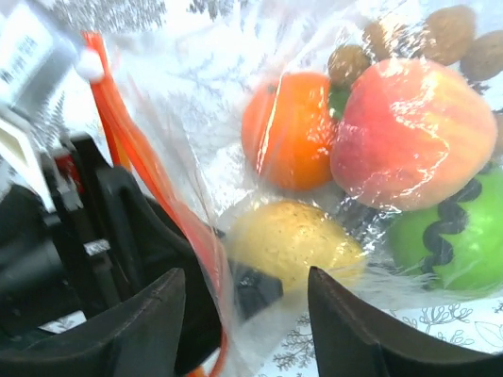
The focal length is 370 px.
### Which way, right or left in the image, would the orange fruit at x=302, y=134 be shoved if the green ball at x=477, y=239 were pushed straight into it?
Left

### From the camera's view, which way should the green ball at x=477, y=239 be slid if it is meant to get closer to the orange fruit at x=302, y=134 sideways: right or left?
Left

### In a Cartesian frame with y pointing up over the image, would subtracting the y of the green ball at x=477, y=239 from the y of the orange fruit at x=302, y=134 give a positive or negative number?
Positive

### Which of the orange fruit at x=302, y=134 or the green ball at x=477, y=239 survives longer if the picture is cropped upward from its bottom?
The orange fruit

